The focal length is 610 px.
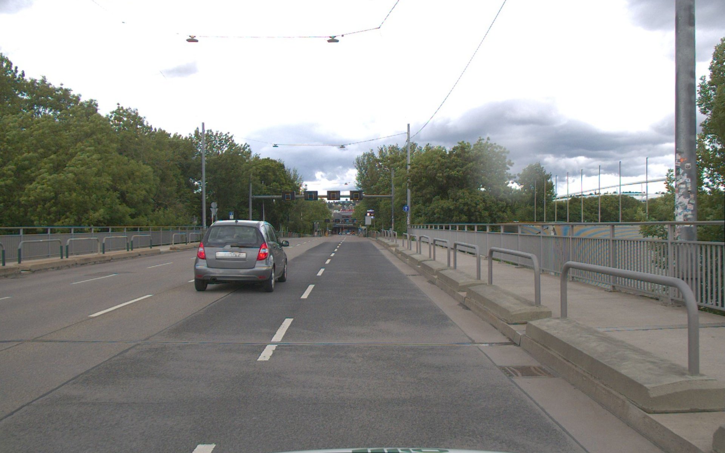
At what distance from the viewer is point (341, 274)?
62.6 ft

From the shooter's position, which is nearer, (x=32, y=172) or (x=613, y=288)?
(x=613, y=288)

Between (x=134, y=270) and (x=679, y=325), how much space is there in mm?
17694

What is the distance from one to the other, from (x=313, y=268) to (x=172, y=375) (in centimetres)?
1558

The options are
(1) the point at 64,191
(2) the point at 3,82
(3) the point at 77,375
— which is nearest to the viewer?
(3) the point at 77,375

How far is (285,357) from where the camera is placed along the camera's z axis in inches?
277

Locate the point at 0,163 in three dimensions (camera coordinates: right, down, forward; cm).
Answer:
(-2031, -313, 3364)

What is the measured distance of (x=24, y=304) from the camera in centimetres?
1199

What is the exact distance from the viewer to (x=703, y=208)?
12502 millimetres

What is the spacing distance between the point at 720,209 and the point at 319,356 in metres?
8.52

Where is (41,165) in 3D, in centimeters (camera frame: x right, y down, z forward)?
(-1875, -312, 3499)

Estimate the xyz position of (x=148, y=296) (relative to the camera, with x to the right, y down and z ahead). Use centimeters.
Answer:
(-451, 145, 1251)

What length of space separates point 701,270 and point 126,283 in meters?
13.3

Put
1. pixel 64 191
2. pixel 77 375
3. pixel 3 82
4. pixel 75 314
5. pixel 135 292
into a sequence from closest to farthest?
pixel 77 375
pixel 75 314
pixel 135 292
pixel 64 191
pixel 3 82

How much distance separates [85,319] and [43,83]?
52.9 meters

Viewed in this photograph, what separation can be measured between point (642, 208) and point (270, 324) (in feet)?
27.9

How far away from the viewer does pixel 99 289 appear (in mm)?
14467

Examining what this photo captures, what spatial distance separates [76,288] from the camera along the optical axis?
14.9 metres

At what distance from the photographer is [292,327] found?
9.10 m

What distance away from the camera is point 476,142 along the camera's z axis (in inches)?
2995

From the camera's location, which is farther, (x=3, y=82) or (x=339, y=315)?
(x=3, y=82)

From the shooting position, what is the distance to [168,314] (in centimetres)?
1023

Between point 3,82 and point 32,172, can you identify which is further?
point 3,82
